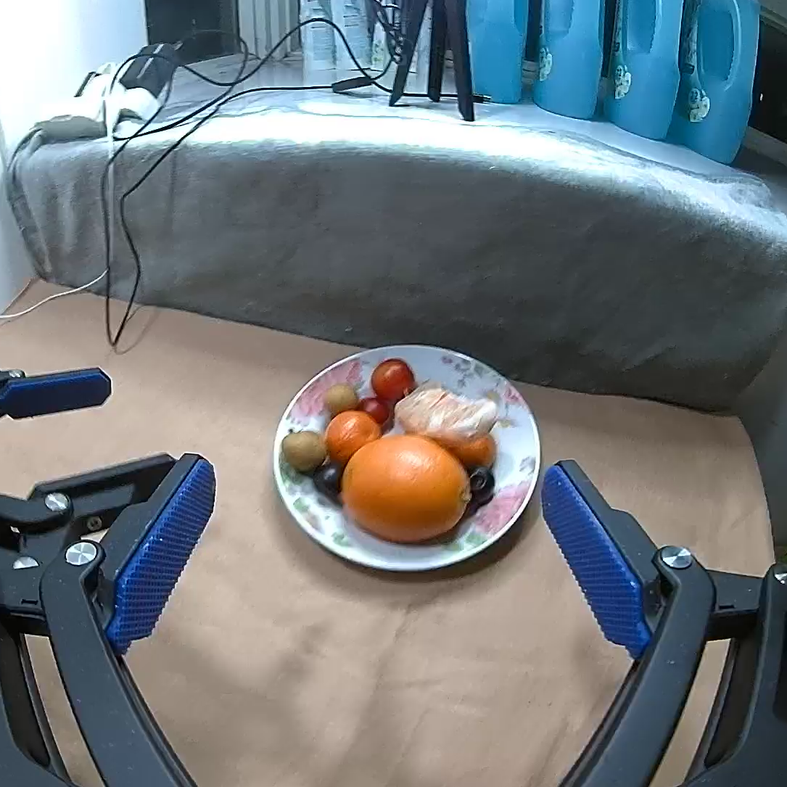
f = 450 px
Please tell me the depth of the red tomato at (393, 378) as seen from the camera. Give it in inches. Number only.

12.7

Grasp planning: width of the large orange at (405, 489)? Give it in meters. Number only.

0.072

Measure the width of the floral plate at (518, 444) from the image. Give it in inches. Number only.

6.9

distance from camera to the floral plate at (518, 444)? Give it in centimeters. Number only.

28.5

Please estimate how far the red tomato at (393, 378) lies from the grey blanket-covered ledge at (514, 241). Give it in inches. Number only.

5.1

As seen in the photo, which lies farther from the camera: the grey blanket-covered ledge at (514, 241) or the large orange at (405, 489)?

grey blanket-covered ledge

